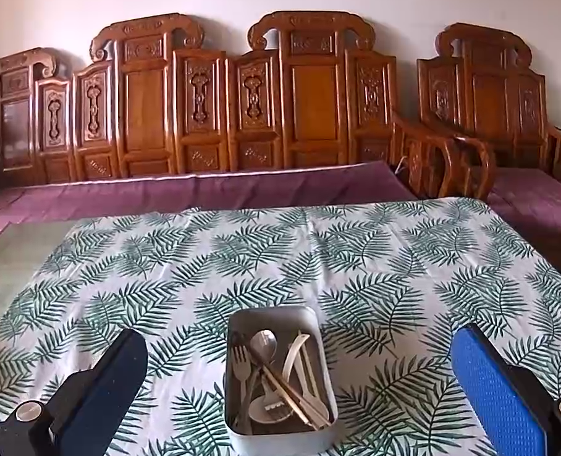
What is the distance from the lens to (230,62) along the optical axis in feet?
4.752

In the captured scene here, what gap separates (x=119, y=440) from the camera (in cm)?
38.4

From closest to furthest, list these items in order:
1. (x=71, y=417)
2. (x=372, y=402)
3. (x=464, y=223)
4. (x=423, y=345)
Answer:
(x=71, y=417)
(x=372, y=402)
(x=423, y=345)
(x=464, y=223)

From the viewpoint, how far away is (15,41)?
1363mm

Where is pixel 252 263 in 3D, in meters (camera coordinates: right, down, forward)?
(-0.055, 0.069, 0.734)

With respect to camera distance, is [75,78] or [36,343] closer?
[36,343]

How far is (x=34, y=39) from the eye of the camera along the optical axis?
1375mm

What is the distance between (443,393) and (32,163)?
184.6cm

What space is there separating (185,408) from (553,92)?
2094 mm

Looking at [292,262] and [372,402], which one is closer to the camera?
[372,402]

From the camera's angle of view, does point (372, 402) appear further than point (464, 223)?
No

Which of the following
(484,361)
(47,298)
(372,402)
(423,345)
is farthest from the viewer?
(47,298)

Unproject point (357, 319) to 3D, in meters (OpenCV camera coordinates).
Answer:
(0.120, 0.145, 0.578)

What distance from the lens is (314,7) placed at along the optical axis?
55.08 inches

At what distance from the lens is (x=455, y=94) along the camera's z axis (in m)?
1.480

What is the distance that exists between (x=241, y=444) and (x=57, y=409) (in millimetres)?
339

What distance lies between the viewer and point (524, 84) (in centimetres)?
144.5

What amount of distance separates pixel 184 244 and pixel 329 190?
2.179ft

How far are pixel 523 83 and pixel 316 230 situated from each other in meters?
1.406

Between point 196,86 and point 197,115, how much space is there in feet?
0.404

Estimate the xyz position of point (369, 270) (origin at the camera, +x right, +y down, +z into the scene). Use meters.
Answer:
(0.165, 0.080, 0.696)

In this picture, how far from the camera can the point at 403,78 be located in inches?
59.65

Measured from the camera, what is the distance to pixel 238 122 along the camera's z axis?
150.7cm
